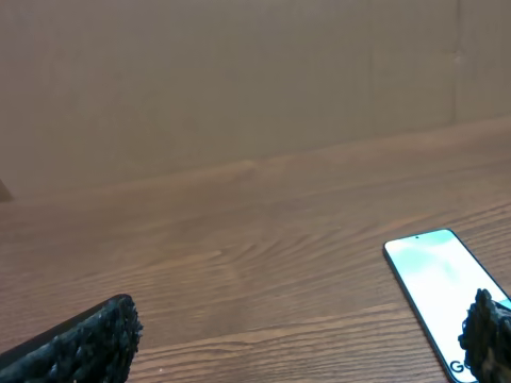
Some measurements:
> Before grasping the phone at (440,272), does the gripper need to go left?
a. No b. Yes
a.
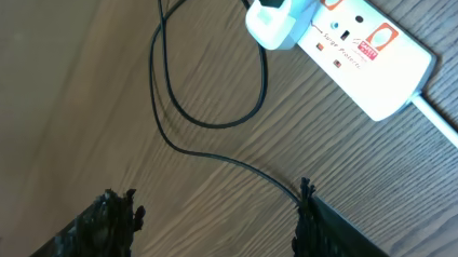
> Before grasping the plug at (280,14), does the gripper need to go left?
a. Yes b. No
b.
